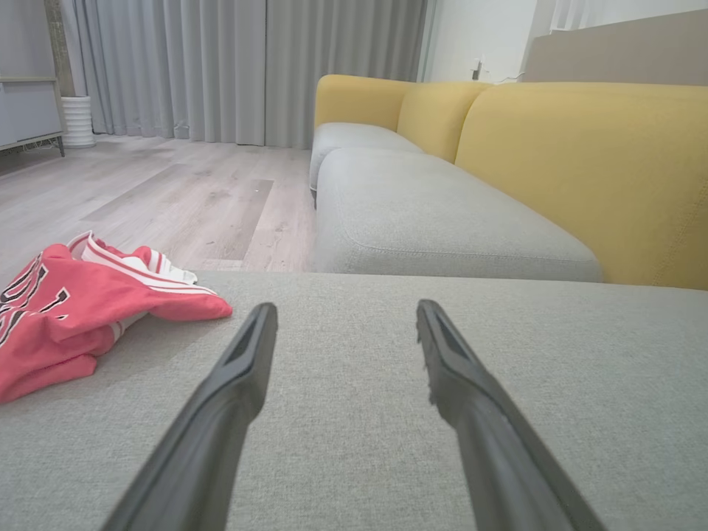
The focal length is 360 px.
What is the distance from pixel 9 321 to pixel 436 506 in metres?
0.319

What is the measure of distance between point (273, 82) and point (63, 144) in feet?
6.069

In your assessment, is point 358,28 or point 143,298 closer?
point 143,298

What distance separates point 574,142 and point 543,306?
0.704m

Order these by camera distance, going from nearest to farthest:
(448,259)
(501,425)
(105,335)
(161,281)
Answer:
(501,425), (105,335), (161,281), (448,259)

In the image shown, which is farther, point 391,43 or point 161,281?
point 391,43

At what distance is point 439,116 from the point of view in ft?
6.122

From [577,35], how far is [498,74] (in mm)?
585

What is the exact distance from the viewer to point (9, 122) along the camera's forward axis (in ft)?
6.379

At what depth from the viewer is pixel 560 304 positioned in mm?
437

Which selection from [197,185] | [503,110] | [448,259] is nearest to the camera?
[448,259]

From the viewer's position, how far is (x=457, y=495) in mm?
207

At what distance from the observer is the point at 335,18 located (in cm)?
329.0

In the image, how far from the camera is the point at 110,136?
335.9 centimetres

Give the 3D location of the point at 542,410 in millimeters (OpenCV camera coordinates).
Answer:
(144, 111, 271)

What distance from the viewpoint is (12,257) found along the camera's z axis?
114.3cm

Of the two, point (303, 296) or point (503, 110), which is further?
point (503, 110)

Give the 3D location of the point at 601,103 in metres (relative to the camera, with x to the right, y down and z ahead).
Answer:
(0.594, -0.390, 0.876)

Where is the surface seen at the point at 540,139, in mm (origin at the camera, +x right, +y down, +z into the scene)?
(546, -372, 1077)

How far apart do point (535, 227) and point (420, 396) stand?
0.668 m

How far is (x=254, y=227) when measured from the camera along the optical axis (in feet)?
5.289

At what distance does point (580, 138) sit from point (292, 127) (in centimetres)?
316.1

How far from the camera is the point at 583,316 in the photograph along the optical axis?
1.350 ft
